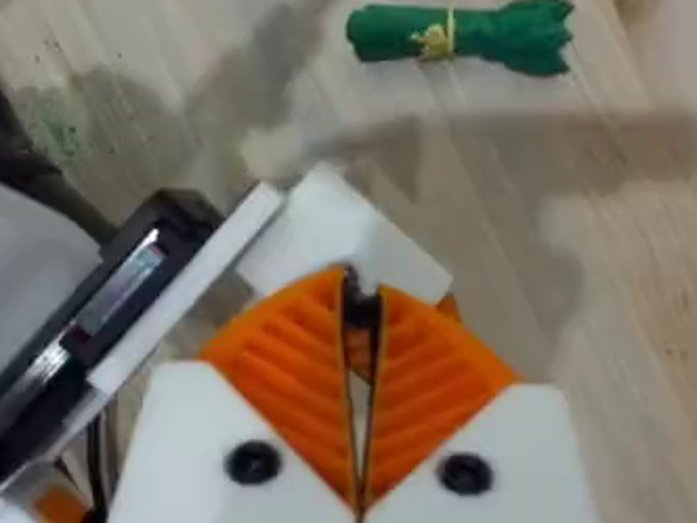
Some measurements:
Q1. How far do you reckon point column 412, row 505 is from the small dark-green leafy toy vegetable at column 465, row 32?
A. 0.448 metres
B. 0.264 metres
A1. B

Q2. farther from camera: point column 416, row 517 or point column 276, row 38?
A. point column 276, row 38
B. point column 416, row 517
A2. A

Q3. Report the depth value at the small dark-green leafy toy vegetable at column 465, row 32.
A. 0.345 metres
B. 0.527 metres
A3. A

